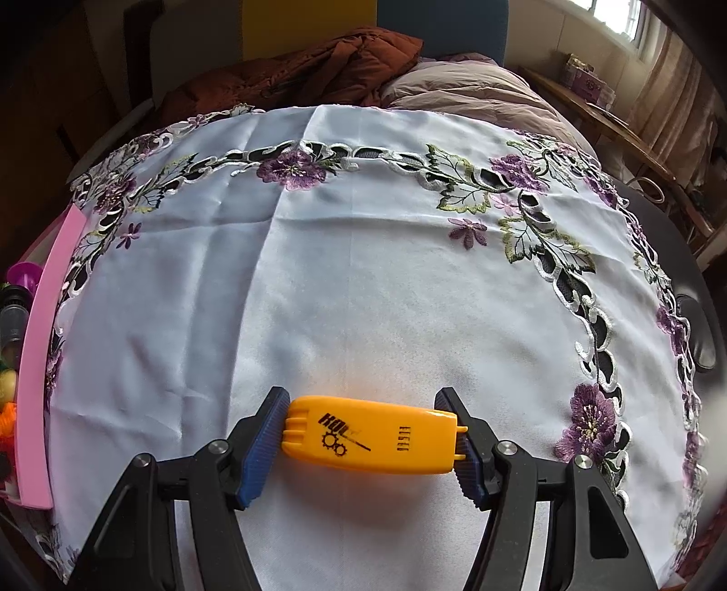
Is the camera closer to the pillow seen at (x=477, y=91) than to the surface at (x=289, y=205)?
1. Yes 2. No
2. No
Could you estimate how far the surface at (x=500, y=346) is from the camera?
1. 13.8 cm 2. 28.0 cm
1. 13.8 cm
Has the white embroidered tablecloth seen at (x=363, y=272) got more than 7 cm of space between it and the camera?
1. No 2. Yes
2. Yes
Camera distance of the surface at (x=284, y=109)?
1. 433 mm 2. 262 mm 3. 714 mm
2. 262 mm
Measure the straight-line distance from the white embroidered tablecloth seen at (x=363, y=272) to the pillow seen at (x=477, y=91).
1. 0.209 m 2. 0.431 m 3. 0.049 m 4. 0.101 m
2. 0.431 m
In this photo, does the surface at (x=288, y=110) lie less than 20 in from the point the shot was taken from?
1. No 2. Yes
2. Yes
